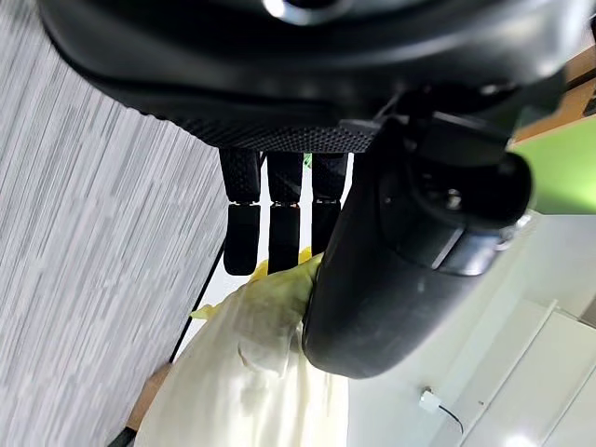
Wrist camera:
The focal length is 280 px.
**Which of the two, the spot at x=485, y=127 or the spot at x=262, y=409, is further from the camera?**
Between the spot at x=262, y=409 and the spot at x=485, y=127, the one that lies farther from the camera is the spot at x=262, y=409.

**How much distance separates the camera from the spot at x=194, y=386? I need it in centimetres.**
The spot at x=194, y=386 appears at a camera distance of 8.9 centimetres.

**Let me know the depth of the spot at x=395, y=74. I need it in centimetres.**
The range from the camera to the spot at x=395, y=74 is 4.7 centimetres.

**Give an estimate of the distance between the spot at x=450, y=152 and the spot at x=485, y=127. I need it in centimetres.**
The direct distance between the spot at x=450, y=152 and the spot at x=485, y=127 works out to 0.7 centimetres.

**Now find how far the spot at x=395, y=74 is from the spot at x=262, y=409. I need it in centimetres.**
Taking depth into account, the spot at x=262, y=409 and the spot at x=395, y=74 are 9.8 centimetres apart.

